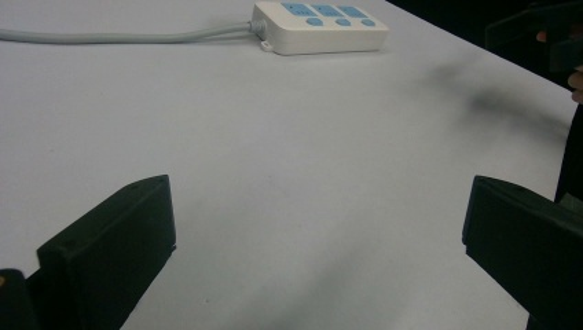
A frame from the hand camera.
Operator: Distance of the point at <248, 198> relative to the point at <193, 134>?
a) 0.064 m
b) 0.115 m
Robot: a
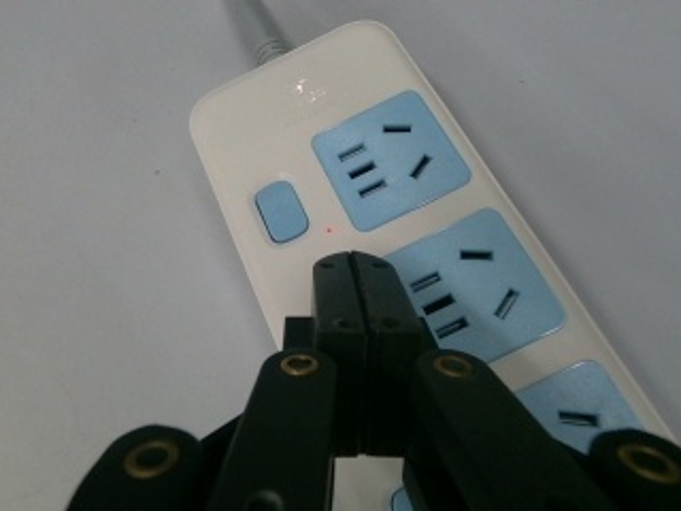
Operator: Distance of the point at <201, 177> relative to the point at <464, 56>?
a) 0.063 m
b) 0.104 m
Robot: b
